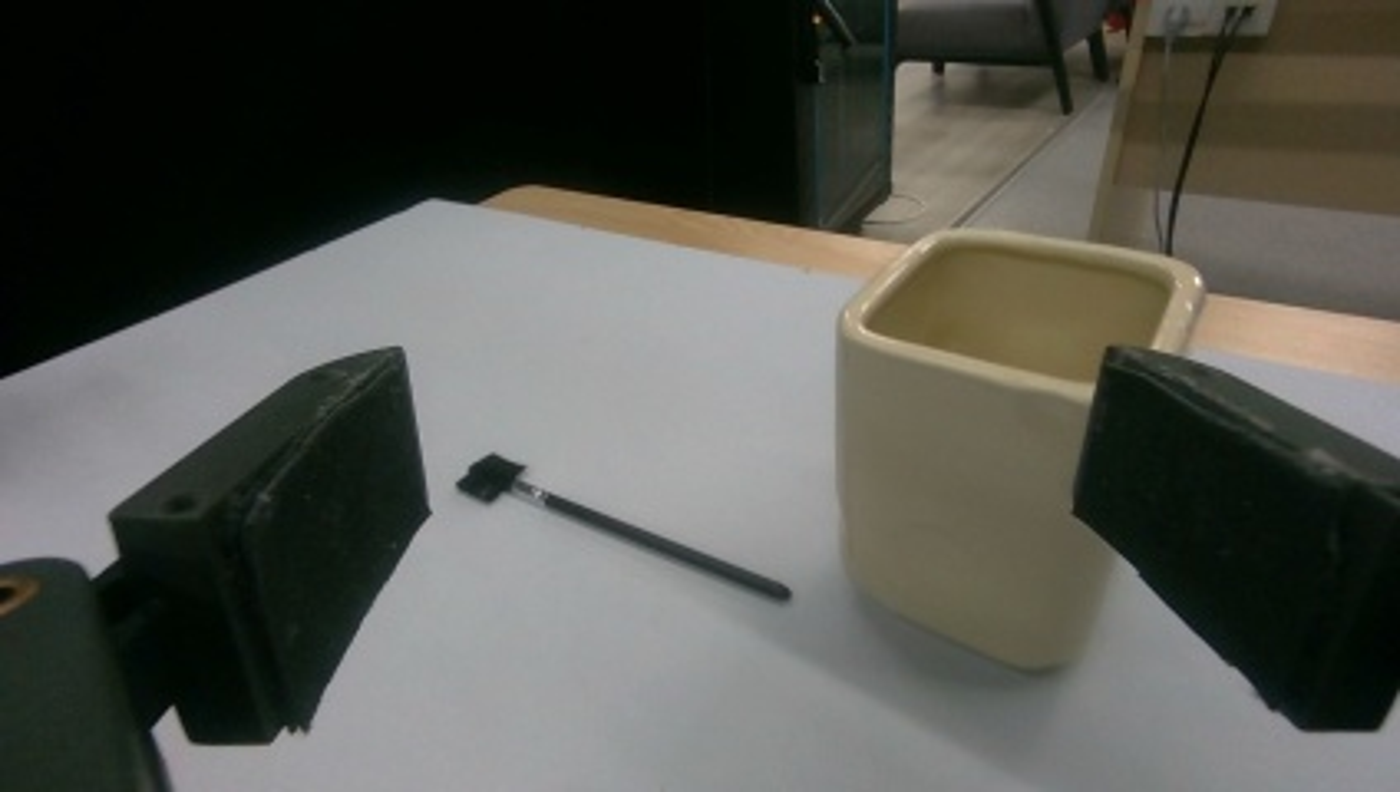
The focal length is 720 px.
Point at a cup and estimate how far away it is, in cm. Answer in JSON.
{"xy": [979, 328], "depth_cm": 24.4}
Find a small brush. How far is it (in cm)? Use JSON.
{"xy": [493, 476], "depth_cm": 32.4}
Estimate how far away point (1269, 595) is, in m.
0.067
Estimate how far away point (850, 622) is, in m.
0.241
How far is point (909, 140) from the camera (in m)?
2.918
